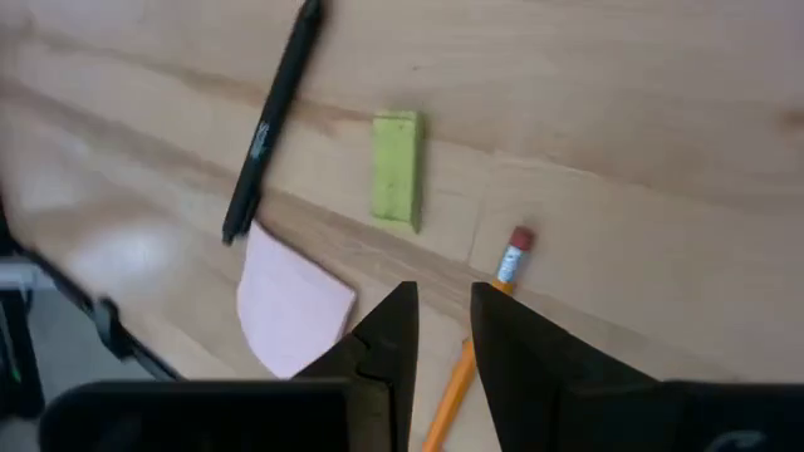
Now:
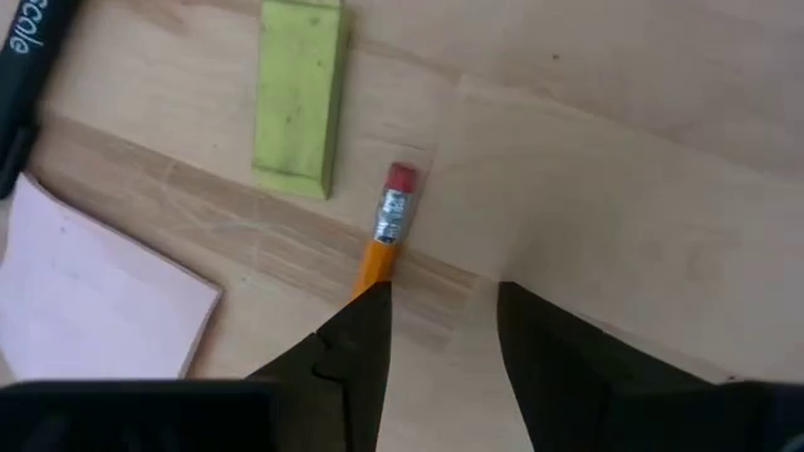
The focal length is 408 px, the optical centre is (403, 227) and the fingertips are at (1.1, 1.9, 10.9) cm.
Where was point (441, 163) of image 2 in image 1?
[487, 208]
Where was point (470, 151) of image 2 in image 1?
[505, 200]
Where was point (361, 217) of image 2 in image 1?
[438, 245]
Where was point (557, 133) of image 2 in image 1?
[563, 185]
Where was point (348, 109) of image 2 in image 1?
[427, 176]
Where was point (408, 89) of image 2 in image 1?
[463, 162]
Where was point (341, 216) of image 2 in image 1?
[426, 245]
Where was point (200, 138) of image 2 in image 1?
[344, 198]
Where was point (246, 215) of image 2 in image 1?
[372, 245]
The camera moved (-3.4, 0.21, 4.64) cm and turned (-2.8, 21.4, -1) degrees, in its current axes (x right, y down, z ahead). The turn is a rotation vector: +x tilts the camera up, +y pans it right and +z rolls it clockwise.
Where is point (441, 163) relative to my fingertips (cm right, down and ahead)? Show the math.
In image 1: (487, 208)
Lens distortion: small
Corrected for the turn = (487, 208) rotated by (2.8, -21.4, 1) degrees = (333, 188)
Shift in x = 333 - 441 = -108 px
Pixels from centre = 333 - 403 = -70 px
Depth = (focal length * move right - pixels from centre * move ahead) / shift = (408 * (-3.4) - (-70) * 4.64) / (-108) = (-1387.2 - (-324.8)) / (-108) = -1062.4 / (-108) = 9.8 cm
Right of the camera = (x - centre x) * depth / focal length = (441 - 403) * 9.8 / 408 = 0.9 cm
Down from the camera = (y - centre y) * depth / focal length = (163 - 227) * 9.8 / 408 = -1.5 cm
From the fingertips = (right, down, depth) - fingertips = (0.9, -1.5, 9.8) - (1.1, 1.9, 10.9) = (-0.2, -3.4, -1.1) cm
Is that point where the fingertips would close? no
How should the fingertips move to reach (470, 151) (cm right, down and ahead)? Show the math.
In image 1: (505, 200)
Lens distortion: small
Corrected for the turn = (505, 200) rotated by (2.8, -21.4, 1) degrees = (351, 181)
Shift in x = 351 - 470 = -119 px
Pixels from centre = 351 - 403 = -52 px
Depth = (focal length * move right - pixels from centre * move ahead) / shift = (408 * (-3.4) - (-52) * 4.64) / (-119) = (-1387.2 - (-241.28)) / (-119) = -1145.92 / (-119) = 9.6 cm
Right of the camera = (x - centre x) * depth / focal length = (470 - 403) * 9.6 / 408 = 1.6 cm
Down from the camera = (y - centre y) * depth / focal length = (151 - 227) * 9.6 / 408 = -1.8 cm
From the fingertips = (right, down, depth) - fingertips = (1.6, -1.8, 9.6) - (1.1, 1.9, 10.9) = (0.5, -3.7, -1.3) cm
Is that point where the fingertips would close? no
